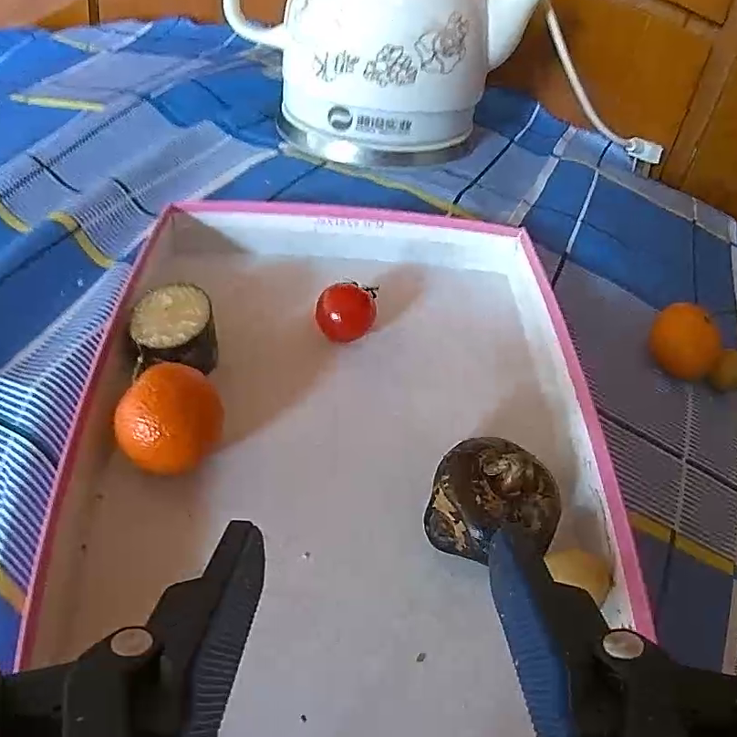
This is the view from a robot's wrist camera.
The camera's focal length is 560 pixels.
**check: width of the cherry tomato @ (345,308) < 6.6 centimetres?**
yes

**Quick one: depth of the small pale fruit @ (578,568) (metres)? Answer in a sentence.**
The small pale fruit @ (578,568) appears at a camera distance of 0.168 metres.

